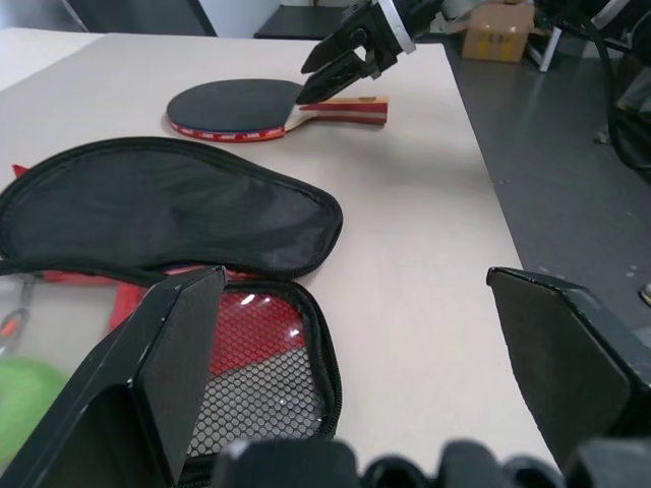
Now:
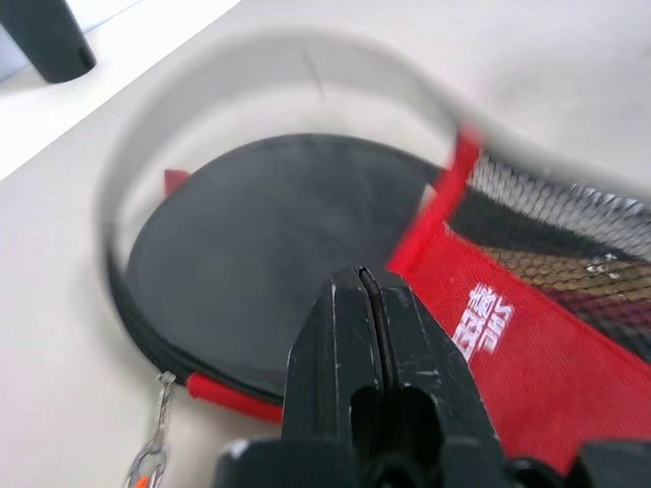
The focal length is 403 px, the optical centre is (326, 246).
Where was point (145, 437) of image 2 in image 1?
[12, 307]
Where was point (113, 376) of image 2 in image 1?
out of view
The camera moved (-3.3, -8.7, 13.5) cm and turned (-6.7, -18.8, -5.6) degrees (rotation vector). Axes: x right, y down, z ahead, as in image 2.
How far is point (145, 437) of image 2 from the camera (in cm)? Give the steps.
Same point in image 1: (12, 307)
Lens distortion: small
Without the rotation = (12, 307) rotated by (6.7, 18.8, 5.6) degrees = (186, 233)
Disparity in y = 233 - 437 = -204 px
Pixels from centre = 233 - 246 = -13 px
Depth = (focal length × move down - pixels from centre × move ahead) / disparity = (403 × (-8.7) - (-13) × 13.5) / (-204) = (-3506.1 - (-175.5)) / (-204) = -3330.6 / (-204) = 16.3 cm
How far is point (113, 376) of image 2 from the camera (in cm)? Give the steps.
Same point in image 1: out of view, so can't triangulate
Estimated depth ≈ 17.6 cm
